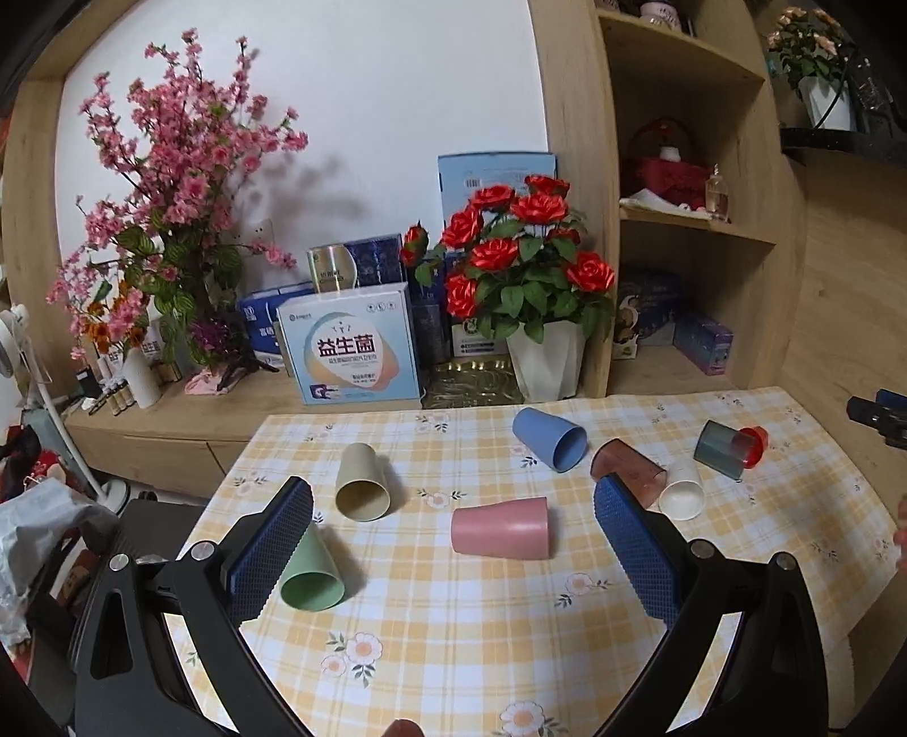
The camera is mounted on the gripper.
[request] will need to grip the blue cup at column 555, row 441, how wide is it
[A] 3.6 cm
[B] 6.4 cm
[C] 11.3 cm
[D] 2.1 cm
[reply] B
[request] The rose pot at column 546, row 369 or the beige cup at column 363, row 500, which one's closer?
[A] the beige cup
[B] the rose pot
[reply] A
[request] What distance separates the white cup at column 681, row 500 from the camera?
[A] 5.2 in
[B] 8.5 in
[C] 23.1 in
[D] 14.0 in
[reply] D
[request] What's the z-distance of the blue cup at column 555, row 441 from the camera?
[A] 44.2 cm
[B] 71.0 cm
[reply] A
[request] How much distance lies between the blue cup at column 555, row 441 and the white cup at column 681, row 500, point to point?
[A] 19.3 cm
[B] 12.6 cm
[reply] A
